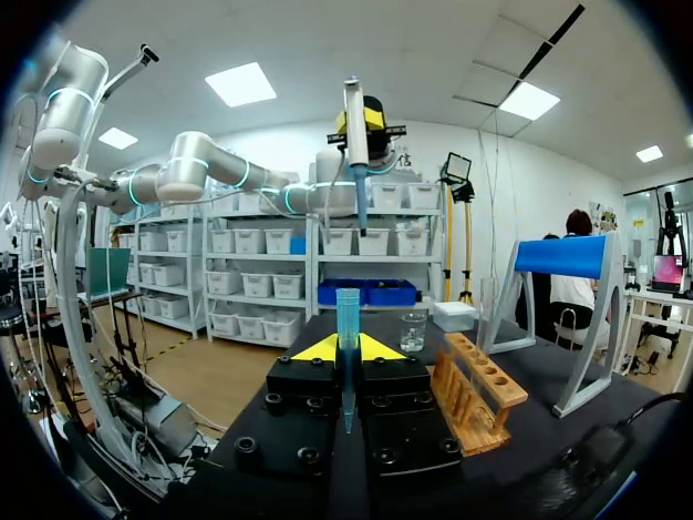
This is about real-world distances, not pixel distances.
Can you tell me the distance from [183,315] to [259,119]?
2.67 meters

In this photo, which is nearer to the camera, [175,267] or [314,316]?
[314,316]

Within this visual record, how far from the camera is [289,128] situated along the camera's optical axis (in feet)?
8.38

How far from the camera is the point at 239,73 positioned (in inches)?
57.79

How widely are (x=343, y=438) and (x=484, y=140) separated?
10.902ft

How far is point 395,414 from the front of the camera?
66 millimetres

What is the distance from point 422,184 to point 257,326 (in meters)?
2.01

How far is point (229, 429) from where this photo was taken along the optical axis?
221 mm

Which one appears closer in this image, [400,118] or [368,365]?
[368,365]

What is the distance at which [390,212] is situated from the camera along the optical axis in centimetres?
198.6

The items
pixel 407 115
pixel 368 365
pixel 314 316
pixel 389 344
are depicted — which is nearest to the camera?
pixel 368 365

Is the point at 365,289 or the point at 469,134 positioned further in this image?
the point at 469,134

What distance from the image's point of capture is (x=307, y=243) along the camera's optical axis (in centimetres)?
203.9

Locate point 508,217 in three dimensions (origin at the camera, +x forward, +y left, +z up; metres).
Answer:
(2.397, -2.041, 0.514)

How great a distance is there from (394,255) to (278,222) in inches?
52.07

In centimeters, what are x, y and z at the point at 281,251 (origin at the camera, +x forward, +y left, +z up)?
(213.3, 60.6, 8.1)

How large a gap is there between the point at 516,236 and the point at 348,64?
107.55 inches

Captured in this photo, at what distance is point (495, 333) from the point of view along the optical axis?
44.6cm

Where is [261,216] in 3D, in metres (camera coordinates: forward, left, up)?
(2.341, 0.900, 0.453)

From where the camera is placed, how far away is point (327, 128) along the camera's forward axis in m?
2.52

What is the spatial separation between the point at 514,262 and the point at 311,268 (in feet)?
5.73

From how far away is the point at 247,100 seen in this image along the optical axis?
1.93 metres

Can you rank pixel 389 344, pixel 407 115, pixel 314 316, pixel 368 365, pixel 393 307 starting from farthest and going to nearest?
pixel 407 115, pixel 393 307, pixel 314 316, pixel 389 344, pixel 368 365
